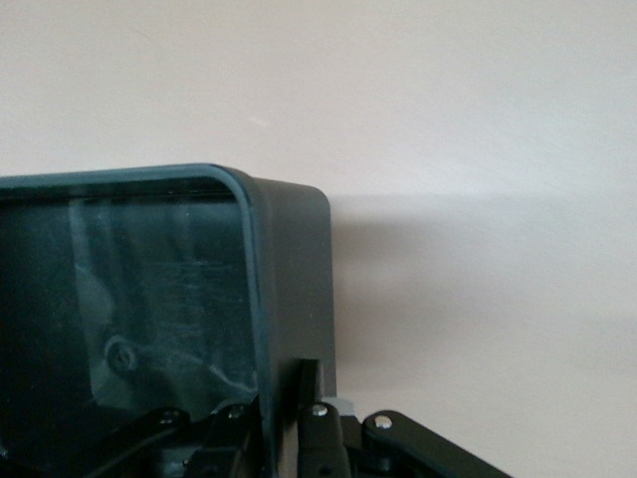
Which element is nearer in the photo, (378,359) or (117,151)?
(378,359)

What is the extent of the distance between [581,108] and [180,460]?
0.280 meters

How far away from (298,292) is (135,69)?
258mm

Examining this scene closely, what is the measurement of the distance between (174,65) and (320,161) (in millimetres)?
140

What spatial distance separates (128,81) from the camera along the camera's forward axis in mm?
306

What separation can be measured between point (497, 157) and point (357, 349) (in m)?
0.162

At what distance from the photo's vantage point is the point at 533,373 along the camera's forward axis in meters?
0.254

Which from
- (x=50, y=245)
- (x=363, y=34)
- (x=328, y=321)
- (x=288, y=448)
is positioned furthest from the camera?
(x=363, y=34)

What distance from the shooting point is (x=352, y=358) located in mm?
279

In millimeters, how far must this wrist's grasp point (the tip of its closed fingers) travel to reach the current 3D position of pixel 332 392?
81

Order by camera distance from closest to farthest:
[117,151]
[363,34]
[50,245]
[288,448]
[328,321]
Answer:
[288,448]
[328,321]
[50,245]
[363,34]
[117,151]

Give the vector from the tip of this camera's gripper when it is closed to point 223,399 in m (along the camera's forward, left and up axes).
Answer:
(0.065, 0.047, -0.035)

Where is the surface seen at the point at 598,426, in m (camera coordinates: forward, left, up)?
(0.247, -0.180, -0.120)

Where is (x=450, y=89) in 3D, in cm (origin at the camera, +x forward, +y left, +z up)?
(25.4, -8.6, 10.0)

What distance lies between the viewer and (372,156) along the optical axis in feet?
0.879

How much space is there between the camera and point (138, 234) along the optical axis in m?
0.231

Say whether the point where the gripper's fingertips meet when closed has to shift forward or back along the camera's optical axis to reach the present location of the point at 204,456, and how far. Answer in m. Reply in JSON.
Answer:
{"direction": "back", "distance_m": 0.073}

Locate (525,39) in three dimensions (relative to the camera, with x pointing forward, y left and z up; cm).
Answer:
(24.2, -13.0, 12.8)

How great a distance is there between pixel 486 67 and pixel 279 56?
0.142m

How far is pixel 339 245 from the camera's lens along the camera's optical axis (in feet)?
0.907

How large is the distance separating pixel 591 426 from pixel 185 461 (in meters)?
0.265

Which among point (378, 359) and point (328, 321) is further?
point (378, 359)

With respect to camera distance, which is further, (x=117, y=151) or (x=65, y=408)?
(x=117, y=151)

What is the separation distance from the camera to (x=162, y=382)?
0.237m

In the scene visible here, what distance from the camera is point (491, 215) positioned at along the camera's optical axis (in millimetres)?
253

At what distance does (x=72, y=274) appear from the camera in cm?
24.1

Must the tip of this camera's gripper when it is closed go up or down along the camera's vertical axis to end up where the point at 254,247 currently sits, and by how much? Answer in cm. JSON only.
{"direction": "up", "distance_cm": 5.8}
